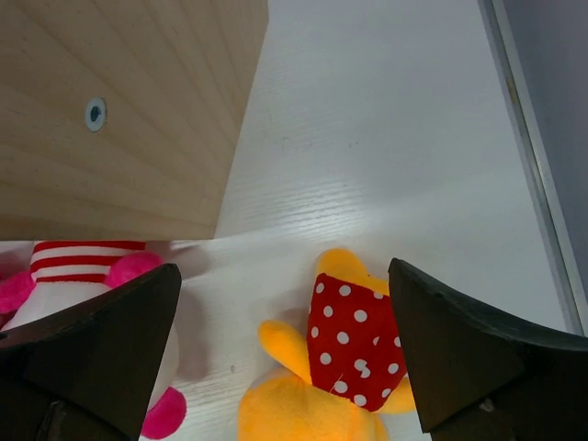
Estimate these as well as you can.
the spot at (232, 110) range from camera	27 centimeters
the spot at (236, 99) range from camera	27 centimeters
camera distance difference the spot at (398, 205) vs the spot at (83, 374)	23 centimeters
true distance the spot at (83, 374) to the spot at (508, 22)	42 centimeters
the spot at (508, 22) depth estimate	33 centimeters
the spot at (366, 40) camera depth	32 centimeters
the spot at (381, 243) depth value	31 centimeters
